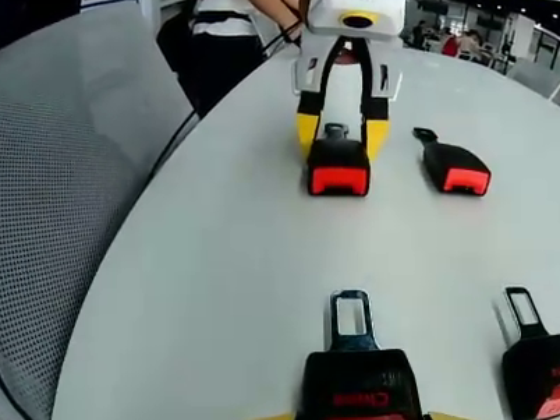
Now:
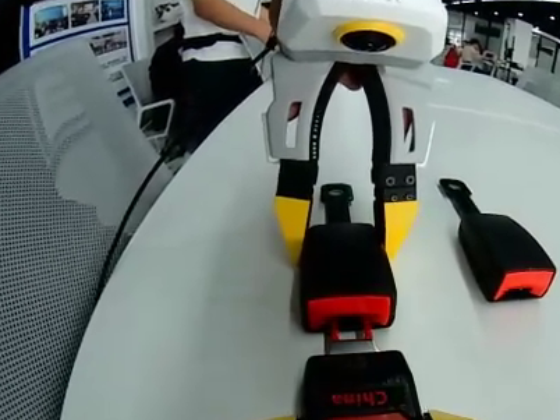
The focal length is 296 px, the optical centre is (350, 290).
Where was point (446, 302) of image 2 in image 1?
[409, 190]
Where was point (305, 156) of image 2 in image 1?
[318, 90]
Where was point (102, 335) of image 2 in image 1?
[147, 209]
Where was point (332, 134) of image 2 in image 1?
[335, 93]
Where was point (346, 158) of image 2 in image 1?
[343, 108]
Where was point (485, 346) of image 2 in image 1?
[436, 216]
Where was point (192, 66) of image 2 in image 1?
[203, 39]
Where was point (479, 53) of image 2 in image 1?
[478, 45]
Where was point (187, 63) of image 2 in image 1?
[198, 36]
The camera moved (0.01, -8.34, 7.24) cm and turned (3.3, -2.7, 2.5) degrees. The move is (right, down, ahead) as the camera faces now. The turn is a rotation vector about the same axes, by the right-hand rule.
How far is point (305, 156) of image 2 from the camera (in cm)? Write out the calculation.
Same point in image 1: (318, 90)
Lens distortion: too large to triangulate
Estimated depth ≈ 15.1 cm
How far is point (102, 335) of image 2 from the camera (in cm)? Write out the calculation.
Same point in image 1: (147, 209)
Lens distortion: too large to triangulate
Estimated depth ≈ 15.2 cm
